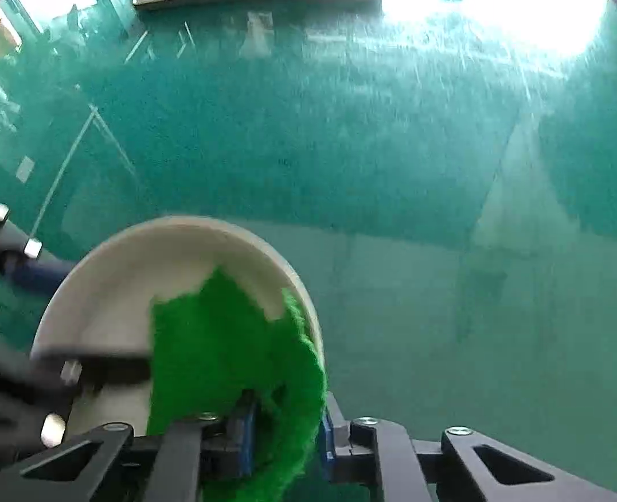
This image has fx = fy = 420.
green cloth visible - Yes.
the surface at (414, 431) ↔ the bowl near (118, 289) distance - 14 centimeters.
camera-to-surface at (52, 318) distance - 15 centimeters.
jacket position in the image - Can't see any jacket.
